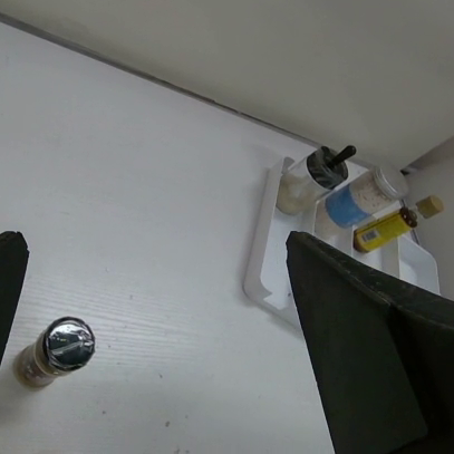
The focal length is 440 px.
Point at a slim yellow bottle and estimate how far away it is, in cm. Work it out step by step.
Pixel: (376, 233)
Endpoints: (354, 244), (442, 203)
Span in pixels = √((442 - 354)² + (244 - 203)²) = 97 px
Actual span ≈ 15.2 cm
Depth = focal length × actual span / span in pixels = 440 × 15.2 / 97 = 68.9 cm
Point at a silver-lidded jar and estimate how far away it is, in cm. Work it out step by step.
Pixel: (64, 348)
Endpoints: (39, 336), (71, 372)
Span in pixels = √((71 - 39)² + (372 - 336)²) = 48 px
Actual span ≈ 3.7 cm
Depth = focal length × actual span / span in pixels = 440 × 3.7 / 48 = 33.9 cm
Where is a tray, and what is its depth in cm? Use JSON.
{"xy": [401, 258], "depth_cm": 80.3}
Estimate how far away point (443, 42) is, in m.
0.69
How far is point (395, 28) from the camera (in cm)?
66.3
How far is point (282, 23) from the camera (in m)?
0.65
